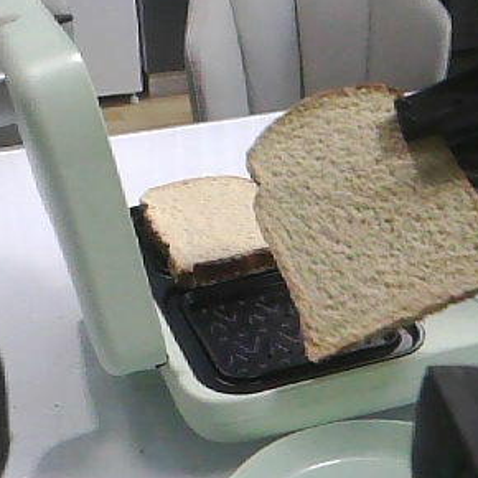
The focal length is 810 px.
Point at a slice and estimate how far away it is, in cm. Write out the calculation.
Pixel: (378, 228)
Endpoints: (271, 248), (459, 168)
Size in the image = sqrt((459 - 271)^2 + (248 - 168)^2) = 204 px
Real size: about 10.1 cm
Depth = focal length * real size / size in the image = 810 * 10.1 / 204 = 40.1 cm
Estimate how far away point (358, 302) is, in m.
0.39
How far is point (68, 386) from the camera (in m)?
0.53
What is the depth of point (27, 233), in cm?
73.5
